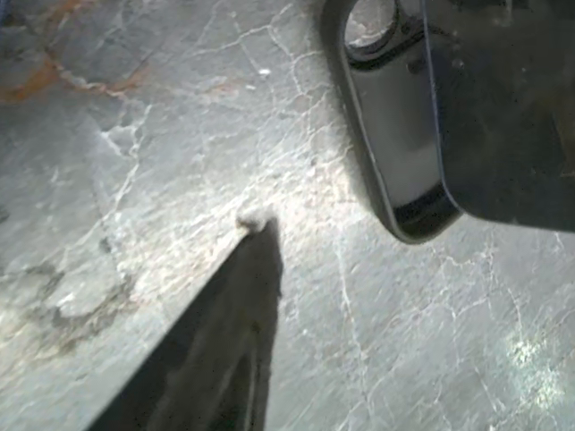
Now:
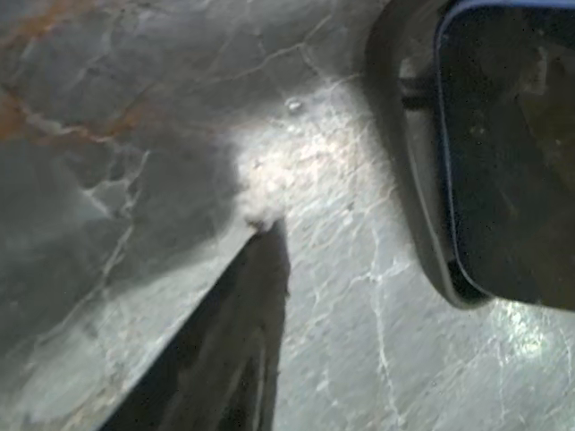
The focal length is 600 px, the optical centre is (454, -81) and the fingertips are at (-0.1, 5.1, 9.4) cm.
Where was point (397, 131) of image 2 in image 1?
[349, 98]
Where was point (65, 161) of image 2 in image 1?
[88, 109]
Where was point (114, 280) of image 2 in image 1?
[123, 206]
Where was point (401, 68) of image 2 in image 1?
[355, 38]
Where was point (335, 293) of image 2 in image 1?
[302, 234]
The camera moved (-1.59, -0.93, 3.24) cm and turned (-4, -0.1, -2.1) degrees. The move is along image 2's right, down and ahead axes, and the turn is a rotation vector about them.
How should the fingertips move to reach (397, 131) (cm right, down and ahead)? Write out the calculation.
Match in image 1: (349, 98)
Lens distortion: small
Without the rotation = (349, 98) rotated by (4, 0.1, 2.1) degrees = (346, 49)
Disparity in y = 49 - 131 = -82 px
Pixels from centre = 49 - (-81) = 130 px
Depth = (focal length * move down - pixels from centre * move ahead) / disparity = (600 * (-0.93) - 130 * 3.24) / (-82) = (-558 - 421.2) / (-82) = -979.2 / (-82) = 11.9 cm
Right of the camera ~ -1.1 cm
Down from the camera ~ 3.9 cm
From the fingertips = (right, down, depth) - fingertips = (-1.1, 3.9, 11.9) - (-0.1, 5.1, 9.4) = (-1.0, -1.2, 2.5) cm
Between the fingers? no
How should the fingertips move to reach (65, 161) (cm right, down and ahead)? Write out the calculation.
Match in image 1: (88, 109)
Lens distortion: small
Without the rotation = (88, 109) rotated by (4, 0.1, 2.1) degrees = (90, 51)
Disparity in y = 51 - 161 = -110 px
Pixels from centre = 51 - (-81) = 132 px
Depth = (focal length * move down - pixels from centre * move ahead) / disparity = (600 * (-0.93) - 132 * 3.24) / (-110) = (-558 - 427.68) / (-110) = -985.68 / (-110) = 9.0 cm
Right of the camera ~ -5.8 cm
Down from the camera ~ 3.4 cm
From the fingertips = (right, down, depth) - fingertips = (-5.8, 3.4, 9.0) - (-0.1, 5.1, 9.4) = (-5.7, -1.7, -0.4) cm
Between the fingers? no
